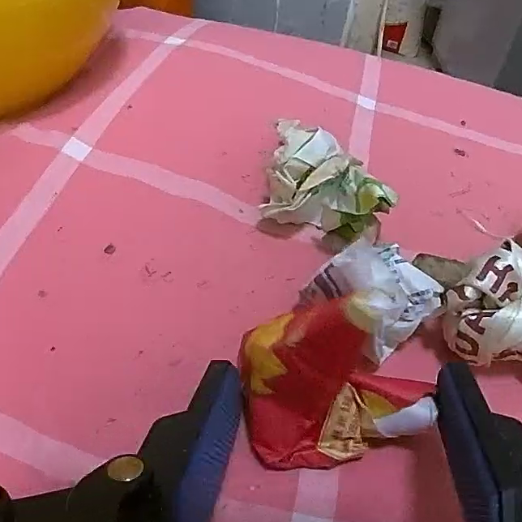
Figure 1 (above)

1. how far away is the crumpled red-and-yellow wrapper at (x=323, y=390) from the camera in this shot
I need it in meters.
Around 0.107 m
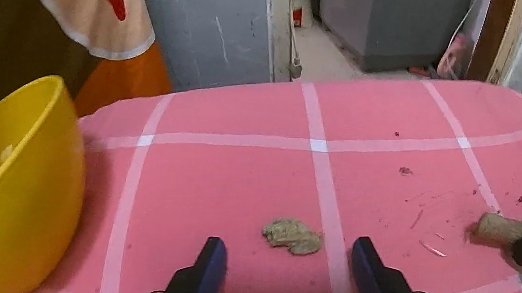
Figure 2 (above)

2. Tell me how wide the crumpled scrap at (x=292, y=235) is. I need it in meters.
Around 0.014 m
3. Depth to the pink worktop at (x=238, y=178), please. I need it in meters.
Around 0.148 m
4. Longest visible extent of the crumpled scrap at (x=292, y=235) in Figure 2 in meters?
Around 0.027 m
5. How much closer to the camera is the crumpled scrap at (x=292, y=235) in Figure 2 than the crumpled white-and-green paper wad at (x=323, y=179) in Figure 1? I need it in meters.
0.035 m
